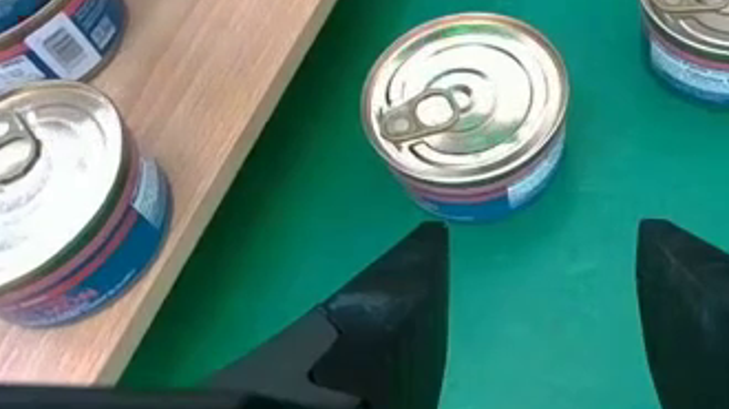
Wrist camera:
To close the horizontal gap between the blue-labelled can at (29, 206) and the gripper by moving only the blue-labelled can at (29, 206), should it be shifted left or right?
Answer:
right
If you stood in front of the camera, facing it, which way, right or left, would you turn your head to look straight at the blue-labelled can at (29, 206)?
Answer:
right
